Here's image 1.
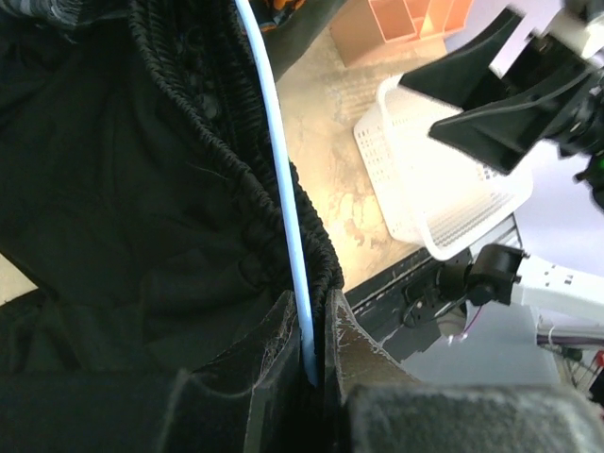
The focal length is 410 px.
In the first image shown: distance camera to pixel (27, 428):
32 mm
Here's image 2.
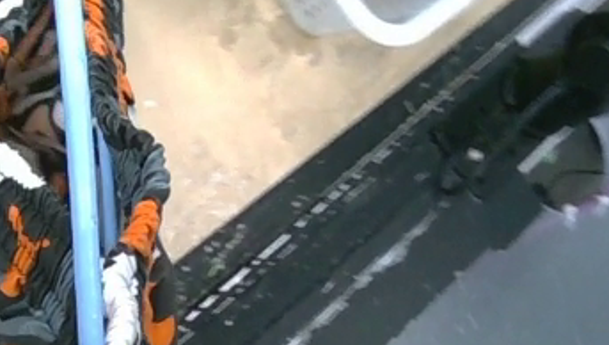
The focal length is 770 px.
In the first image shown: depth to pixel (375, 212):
643 mm
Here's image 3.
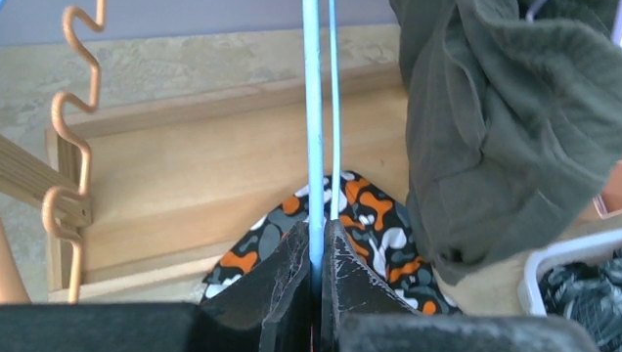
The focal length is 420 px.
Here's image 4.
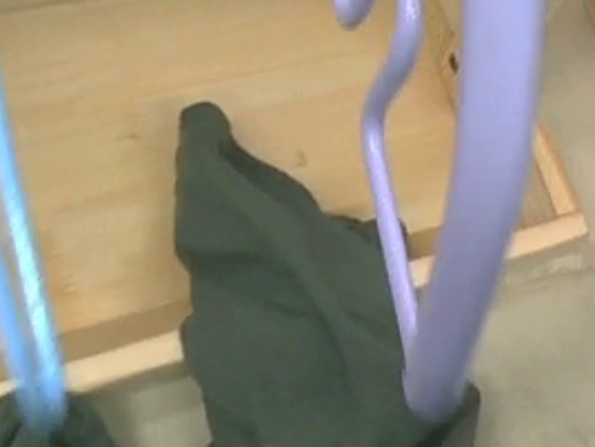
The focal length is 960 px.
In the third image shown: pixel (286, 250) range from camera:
110 mm
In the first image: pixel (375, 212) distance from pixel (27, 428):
628 mm
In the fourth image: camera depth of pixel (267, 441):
467 mm
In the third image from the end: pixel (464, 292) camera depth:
611 mm
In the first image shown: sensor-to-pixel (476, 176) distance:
788 mm
